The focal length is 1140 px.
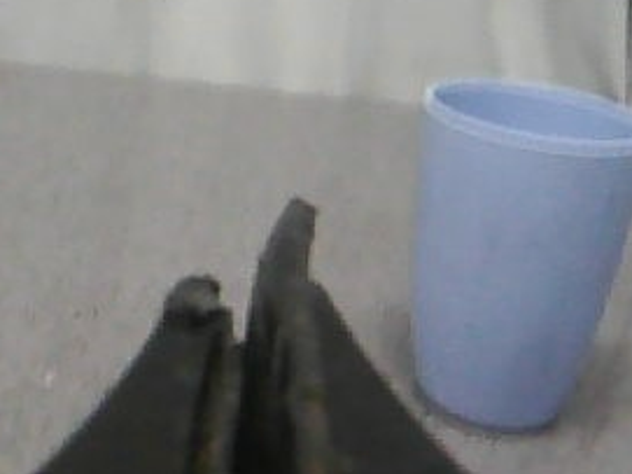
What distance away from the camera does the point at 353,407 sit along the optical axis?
9.1cm

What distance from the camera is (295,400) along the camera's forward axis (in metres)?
0.092

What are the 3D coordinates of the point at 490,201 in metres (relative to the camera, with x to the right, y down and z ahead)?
(0.057, -0.012, 0.378)

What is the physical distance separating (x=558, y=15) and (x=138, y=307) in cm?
45.8

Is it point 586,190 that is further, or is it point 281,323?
point 586,190

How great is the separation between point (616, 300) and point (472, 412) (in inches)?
6.01

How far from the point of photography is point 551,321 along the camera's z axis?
0.393 meters

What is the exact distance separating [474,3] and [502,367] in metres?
0.451

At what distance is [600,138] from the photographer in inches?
16.60

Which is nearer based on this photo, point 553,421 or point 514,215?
point 514,215

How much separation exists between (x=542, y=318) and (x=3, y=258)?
0.763 ft

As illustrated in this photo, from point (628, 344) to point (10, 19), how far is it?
481 millimetres

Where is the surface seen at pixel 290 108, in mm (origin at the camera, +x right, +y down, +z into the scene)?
(-17, -87, 774)

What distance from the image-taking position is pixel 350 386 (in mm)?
94

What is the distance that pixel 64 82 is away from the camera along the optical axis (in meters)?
0.763

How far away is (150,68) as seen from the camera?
2.621ft

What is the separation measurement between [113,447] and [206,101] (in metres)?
0.693

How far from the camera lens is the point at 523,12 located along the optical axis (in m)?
0.805

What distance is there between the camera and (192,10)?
785 millimetres

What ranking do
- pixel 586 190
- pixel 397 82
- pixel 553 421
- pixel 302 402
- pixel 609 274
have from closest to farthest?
1. pixel 302 402
2. pixel 586 190
3. pixel 609 274
4. pixel 553 421
5. pixel 397 82

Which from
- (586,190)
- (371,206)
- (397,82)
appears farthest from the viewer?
(397,82)

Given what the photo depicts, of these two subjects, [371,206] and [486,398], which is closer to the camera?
[486,398]

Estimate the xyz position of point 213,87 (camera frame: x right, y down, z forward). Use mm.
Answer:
(-73, -105, 801)
